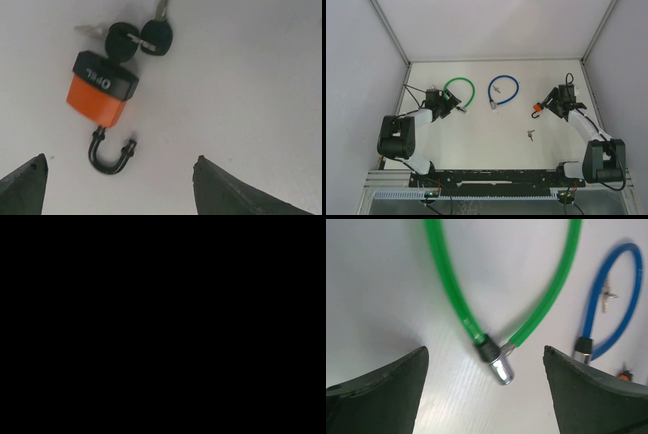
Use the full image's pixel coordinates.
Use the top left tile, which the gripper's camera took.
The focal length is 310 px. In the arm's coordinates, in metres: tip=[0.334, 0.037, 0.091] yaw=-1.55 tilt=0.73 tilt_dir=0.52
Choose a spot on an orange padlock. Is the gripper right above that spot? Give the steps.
Orange padlock: pixel (99, 95)
Where the gripper would land: (168, 121)
Gap right in the image ≈ -0.044 m
Gap up in the image ≈ 0.020 m
Image right, in the arm's axes = (cos(yaw), sin(yaw)) = (cos(-1.55), sin(-1.55)) = (0.021, -1.000)
Image up, in the arm's axes = (-sin(yaw), cos(yaw)) = (1.000, 0.021)
Move = gap right · image right + gap up · image up = -0.044 · (0.021, -1.000) + 0.020 · (1.000, 0.021) = (0.019, 0.044) m
Target = tip + move = (0.334, 0.037) + (0.019, 0.044) = (0.353, 0.081) m
Length of the move = √(0.019² + 0.044²) = 0.048 m
Lined up (within 0.02 m)? 0.048 ≥ 0.02, so no
